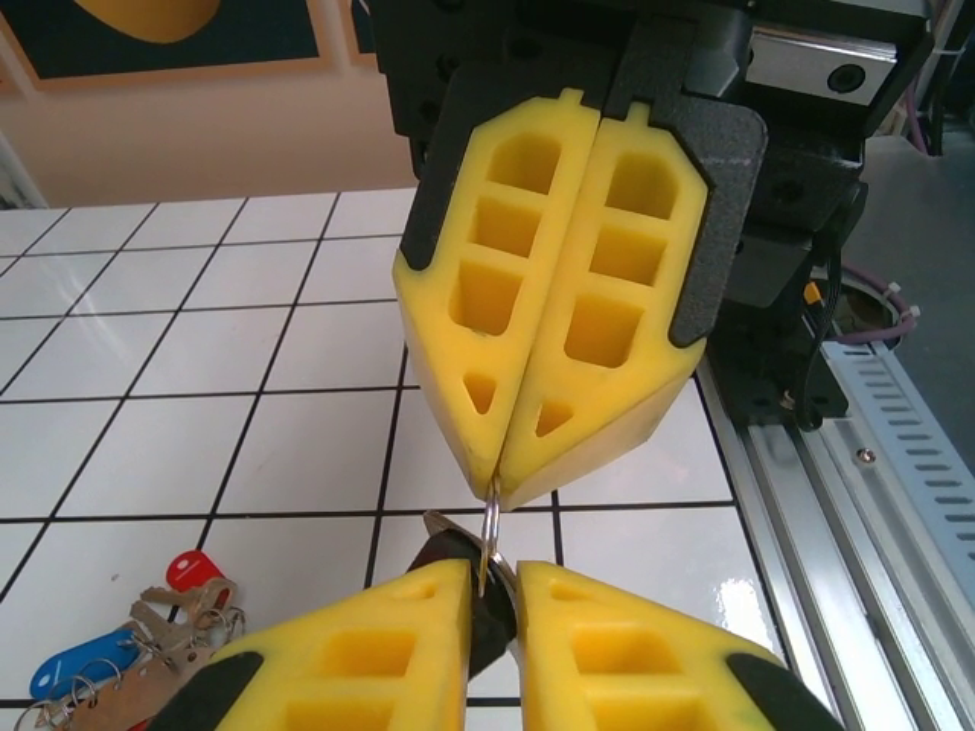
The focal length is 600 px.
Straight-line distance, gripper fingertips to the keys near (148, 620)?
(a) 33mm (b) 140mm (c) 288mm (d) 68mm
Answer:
c
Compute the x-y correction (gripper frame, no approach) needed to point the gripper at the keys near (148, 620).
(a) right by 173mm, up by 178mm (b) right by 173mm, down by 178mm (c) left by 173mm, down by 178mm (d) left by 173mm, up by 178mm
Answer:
c
